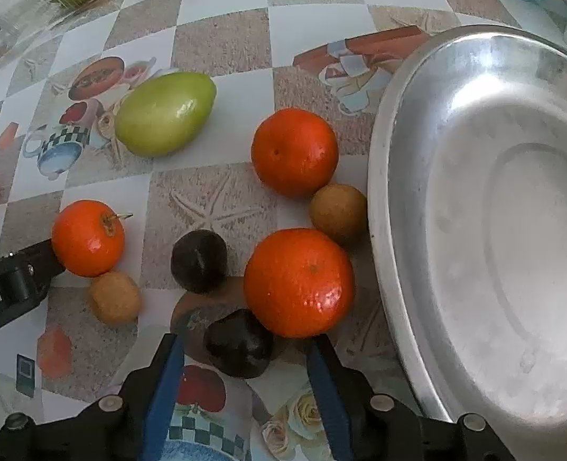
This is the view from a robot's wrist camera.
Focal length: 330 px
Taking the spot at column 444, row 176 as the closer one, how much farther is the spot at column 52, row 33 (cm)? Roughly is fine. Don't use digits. ten centimetres
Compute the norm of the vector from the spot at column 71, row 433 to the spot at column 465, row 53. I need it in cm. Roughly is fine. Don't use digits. twenty-two centimetres
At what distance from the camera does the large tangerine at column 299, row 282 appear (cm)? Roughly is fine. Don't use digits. ten centimetres
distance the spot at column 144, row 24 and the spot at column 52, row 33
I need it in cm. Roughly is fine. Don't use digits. fifteen centimetres
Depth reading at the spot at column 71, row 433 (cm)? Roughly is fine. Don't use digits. five centimetres
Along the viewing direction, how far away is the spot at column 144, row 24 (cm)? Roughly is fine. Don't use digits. twenty centimetres
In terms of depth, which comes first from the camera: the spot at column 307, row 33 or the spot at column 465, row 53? the spot at column 465, row 53
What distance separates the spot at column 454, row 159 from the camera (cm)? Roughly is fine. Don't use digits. fourteen centimetres
